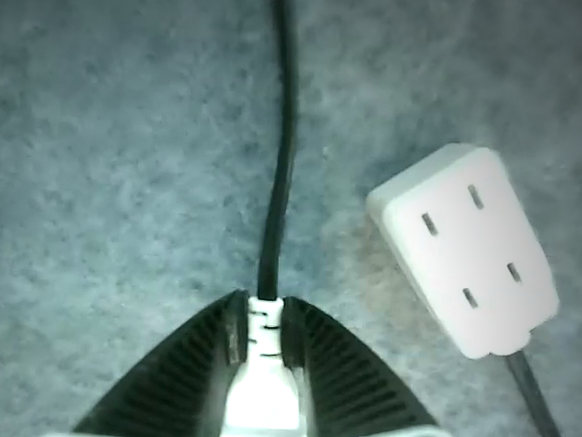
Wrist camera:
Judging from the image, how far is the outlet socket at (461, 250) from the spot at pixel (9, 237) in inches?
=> 5.7
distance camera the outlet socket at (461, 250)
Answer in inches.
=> 5.1
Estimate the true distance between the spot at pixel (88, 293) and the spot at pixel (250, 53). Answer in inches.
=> 3.8
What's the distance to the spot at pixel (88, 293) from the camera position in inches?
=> 6.0
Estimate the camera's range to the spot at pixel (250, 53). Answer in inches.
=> 5.5
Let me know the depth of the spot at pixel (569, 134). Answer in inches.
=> 5.7
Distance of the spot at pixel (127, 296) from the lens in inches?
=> 6.0
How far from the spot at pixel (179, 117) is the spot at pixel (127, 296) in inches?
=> 2.5
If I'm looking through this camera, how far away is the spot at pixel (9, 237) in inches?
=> 5.8
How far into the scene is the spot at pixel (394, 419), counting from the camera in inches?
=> 3.2
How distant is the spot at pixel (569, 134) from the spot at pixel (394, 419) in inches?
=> 4.5
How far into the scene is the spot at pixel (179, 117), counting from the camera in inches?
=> 5.6
